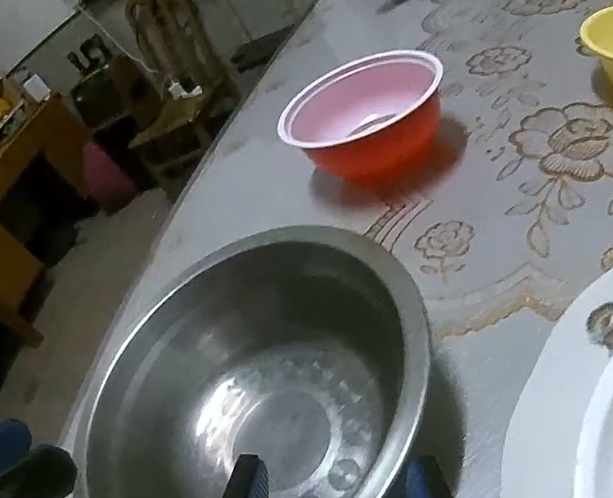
- depth reading for point (x=594, y=197) (mm): 241
- measured distance point (x=604, y=433) to point (x=456, y=307) (mm): 112
- closer one (point (x=604, y=433), point (x=227, y=321)): point (x=604, y=433)
- nearest to cam (point (x=87, y=347)|point (x=281, y=78)): point (x=281, y=78)
